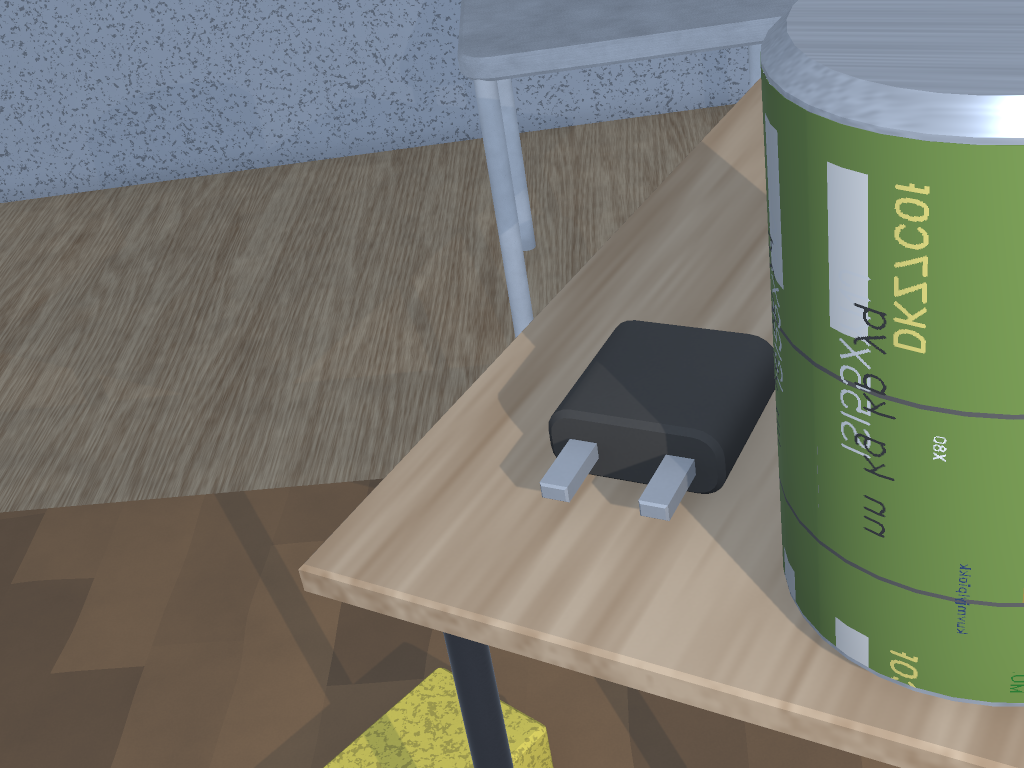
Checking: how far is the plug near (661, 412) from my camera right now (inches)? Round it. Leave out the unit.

11

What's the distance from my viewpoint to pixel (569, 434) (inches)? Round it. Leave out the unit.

12

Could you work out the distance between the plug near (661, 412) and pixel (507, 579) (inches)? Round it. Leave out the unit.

2

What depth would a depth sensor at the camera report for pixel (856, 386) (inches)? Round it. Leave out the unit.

8

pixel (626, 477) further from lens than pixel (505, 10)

nope

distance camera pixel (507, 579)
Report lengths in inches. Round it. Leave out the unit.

11

